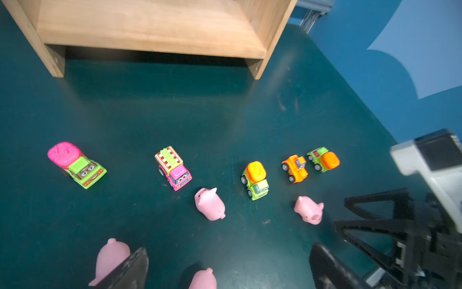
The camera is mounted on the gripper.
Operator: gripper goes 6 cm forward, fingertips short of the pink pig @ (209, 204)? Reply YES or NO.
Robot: YES.
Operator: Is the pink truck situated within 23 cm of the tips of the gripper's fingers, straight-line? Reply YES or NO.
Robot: YES.
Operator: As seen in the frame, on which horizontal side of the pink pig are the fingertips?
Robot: right
